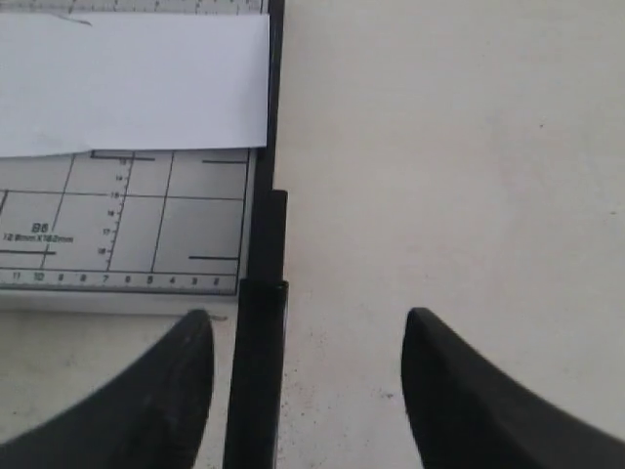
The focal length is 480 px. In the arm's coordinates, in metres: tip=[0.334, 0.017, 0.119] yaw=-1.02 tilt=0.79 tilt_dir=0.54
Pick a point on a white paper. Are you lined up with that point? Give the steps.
White paper: pixel (101, 80)
Where the gripper would land if lowered straight down: (301, 391)
Error right in the image ≈ -0.116 m
Error up in the image ≈ 0.162 m
Image right, in the arm's axes = (cos(yaw), sin(yaw)) = (cos(-1.02), sin(-1.02)) = (0.523, -0.852)
Image up, in the arm's axes = (-sin(yaw), cos(yaw)) = (0.852, 0.523)
Move = error right × image right + error up × image up = -0.116 × (0.523, -0.852) + 0.162 × (0.852, 0.523) = (0.077, 0.184) m
Goal = tip + move = (0.334, 0.017) + (0.077, 0.184) = (0.411, 0.201) m
Length of the move = √(0.077² + 0.184²) = 0.199 m
Lined up (within 0.02 m)? 0.199 ≥ 0.02, so no
